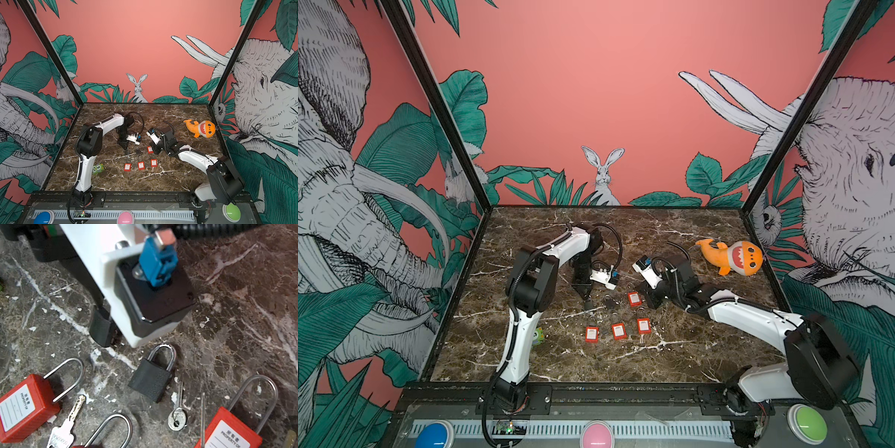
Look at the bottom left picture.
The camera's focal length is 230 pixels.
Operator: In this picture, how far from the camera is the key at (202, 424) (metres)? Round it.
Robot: I'd estimate 0.17 m.
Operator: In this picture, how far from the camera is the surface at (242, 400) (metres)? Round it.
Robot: I'd estimate 0.19 m.
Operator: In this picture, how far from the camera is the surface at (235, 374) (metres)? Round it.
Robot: I'd estimate 0.20 m.
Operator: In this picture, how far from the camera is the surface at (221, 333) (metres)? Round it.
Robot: I'd estimate 0.21 m.
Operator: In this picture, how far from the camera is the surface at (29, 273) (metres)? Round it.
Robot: I'd estimate 0.33 m.
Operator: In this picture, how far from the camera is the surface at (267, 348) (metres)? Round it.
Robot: I'd estimate 0.19 m.
